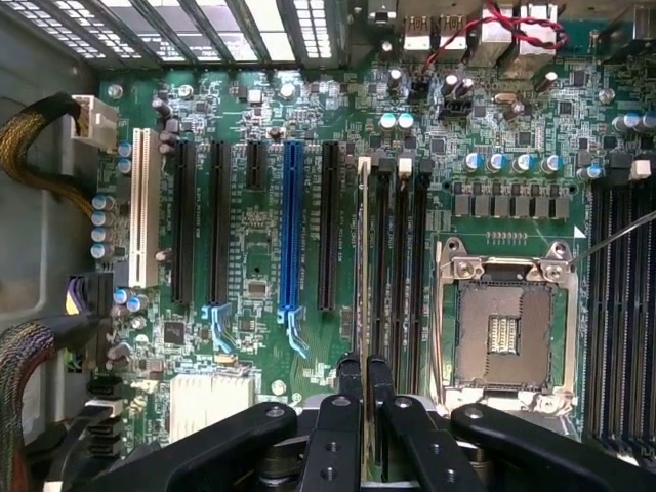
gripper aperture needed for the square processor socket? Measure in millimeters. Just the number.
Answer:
48
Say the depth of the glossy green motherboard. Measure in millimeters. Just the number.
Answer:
227
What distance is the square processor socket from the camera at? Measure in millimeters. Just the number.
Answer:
216
